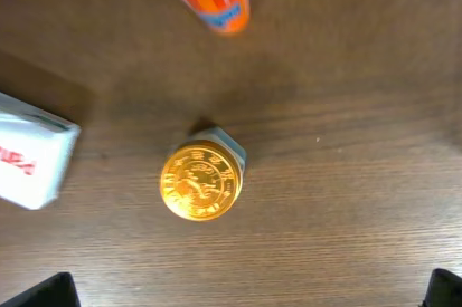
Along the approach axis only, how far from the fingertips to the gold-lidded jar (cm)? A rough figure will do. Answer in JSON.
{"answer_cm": 8}
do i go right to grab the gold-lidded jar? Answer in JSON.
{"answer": false}
